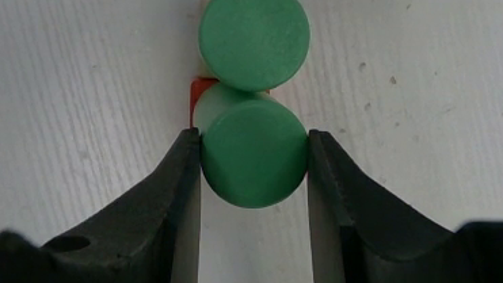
Q1. Give me the side offset to the green cylinder at (252, 155), measured from the fingertips.
A1. 0.002m left.

